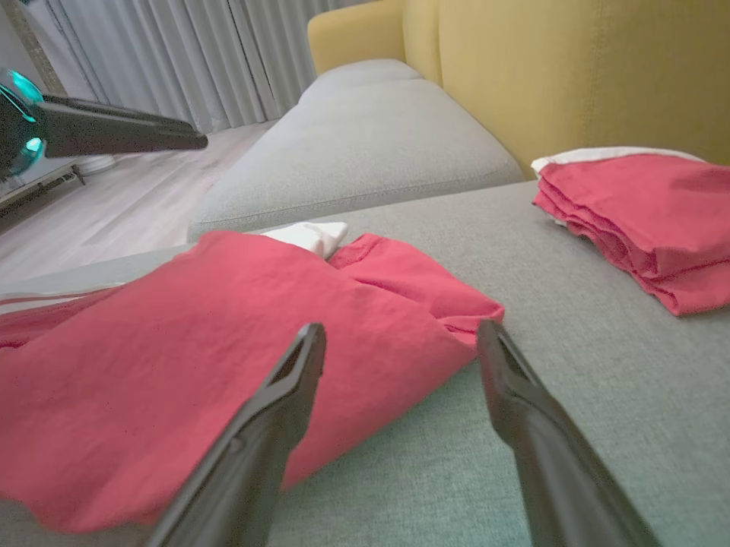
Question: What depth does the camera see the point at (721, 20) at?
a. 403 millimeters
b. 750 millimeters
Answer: a.

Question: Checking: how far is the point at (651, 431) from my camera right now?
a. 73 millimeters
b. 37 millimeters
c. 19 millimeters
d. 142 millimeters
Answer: d.

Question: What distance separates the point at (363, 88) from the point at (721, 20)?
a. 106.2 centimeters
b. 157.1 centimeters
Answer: a.

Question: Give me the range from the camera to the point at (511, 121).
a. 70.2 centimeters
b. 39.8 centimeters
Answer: a.

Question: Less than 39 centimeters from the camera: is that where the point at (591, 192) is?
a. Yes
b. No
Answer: a.

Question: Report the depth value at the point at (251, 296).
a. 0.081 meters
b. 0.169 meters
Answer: b.

